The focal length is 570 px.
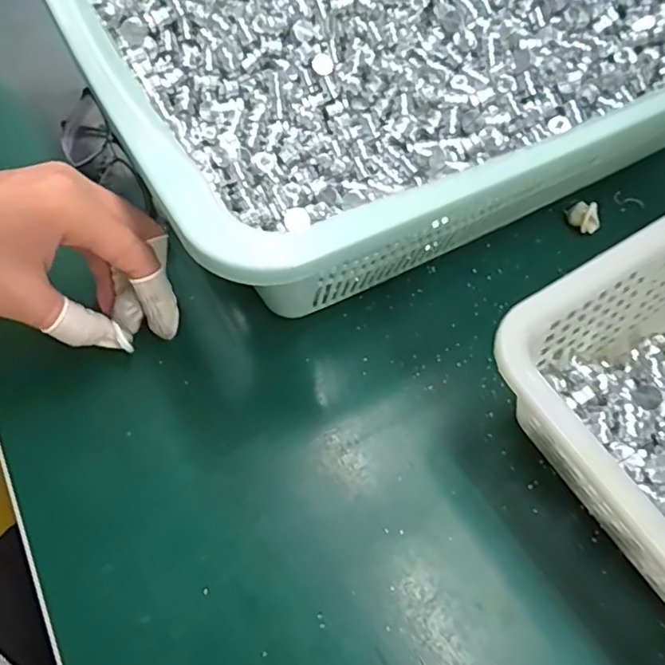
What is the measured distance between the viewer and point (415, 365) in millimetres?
334

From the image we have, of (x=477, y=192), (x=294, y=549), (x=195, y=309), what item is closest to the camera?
(x=477, y=192)

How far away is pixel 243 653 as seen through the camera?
26.3 cm

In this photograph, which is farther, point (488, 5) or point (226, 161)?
point (488, 5)

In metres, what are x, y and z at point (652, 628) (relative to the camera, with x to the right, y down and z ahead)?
(0.155, 0.143, 0.275)

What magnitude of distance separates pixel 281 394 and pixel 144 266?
0.105 metres

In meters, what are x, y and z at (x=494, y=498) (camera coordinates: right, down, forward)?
(0.086, 0.088, 0.300)

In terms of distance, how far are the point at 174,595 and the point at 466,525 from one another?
0.149m

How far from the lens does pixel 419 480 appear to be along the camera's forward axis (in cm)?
30.2

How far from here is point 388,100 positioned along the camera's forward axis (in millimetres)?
388

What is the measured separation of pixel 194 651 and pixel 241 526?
0.058m

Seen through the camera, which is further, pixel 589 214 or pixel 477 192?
pixel 589 214

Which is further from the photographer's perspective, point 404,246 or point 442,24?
point 442,24

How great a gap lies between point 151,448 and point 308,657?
130 mm

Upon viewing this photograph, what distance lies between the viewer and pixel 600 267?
0.267 m

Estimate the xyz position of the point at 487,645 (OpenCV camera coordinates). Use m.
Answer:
(0.073, 0.148, 0.268)

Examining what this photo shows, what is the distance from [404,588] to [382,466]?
6.1 centimetres

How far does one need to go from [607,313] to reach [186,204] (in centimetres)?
21.7

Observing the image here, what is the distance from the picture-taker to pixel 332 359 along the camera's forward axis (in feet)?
1.100

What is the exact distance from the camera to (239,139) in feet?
1.182

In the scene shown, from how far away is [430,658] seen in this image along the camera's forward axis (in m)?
0.265

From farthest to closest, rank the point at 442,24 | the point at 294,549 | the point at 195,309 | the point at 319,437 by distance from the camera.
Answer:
the point at 442,24 > the point at 195,309 > the point at 319,437 > the point at 294,549

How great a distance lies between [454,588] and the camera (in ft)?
0.918
